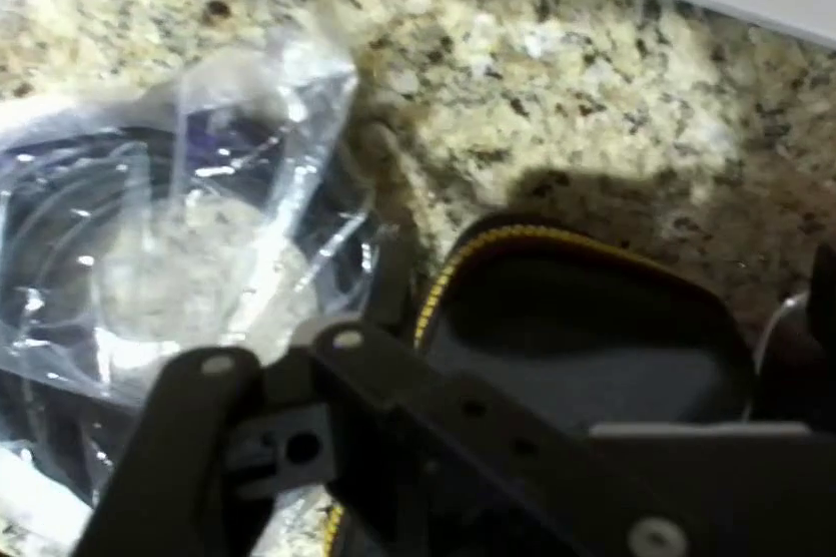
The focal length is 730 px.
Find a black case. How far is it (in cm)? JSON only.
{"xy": [587, 338], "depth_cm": 19.3}
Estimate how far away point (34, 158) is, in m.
0.182
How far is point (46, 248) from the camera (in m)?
0.194
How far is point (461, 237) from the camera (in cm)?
23.2
